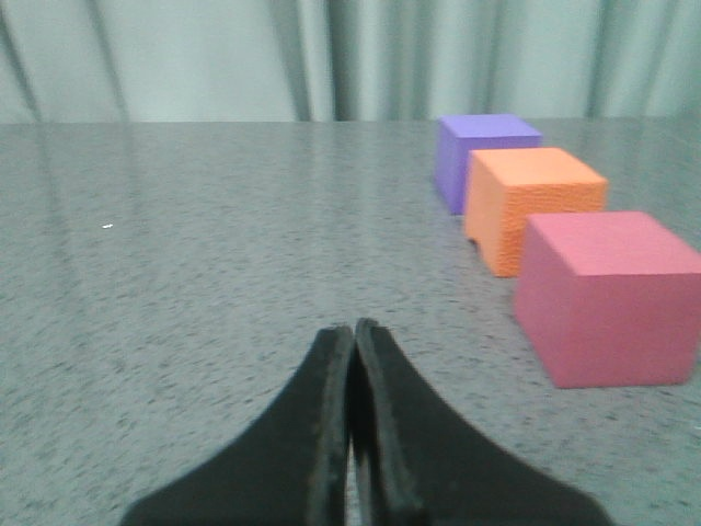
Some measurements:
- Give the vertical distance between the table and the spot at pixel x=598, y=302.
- Its height is 4.5 cm.
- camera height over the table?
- The camera is at 16.8 cm.
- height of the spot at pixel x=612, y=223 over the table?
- Its height is 5.8 cm.
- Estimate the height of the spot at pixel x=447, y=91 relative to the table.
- Its height is 3.0 cm.
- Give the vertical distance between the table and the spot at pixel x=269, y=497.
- It's 11.6 cm up.
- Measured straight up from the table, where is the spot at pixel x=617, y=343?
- It's 2.4 cm up.
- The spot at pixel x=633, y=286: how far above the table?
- Its height is 5.2 cm.
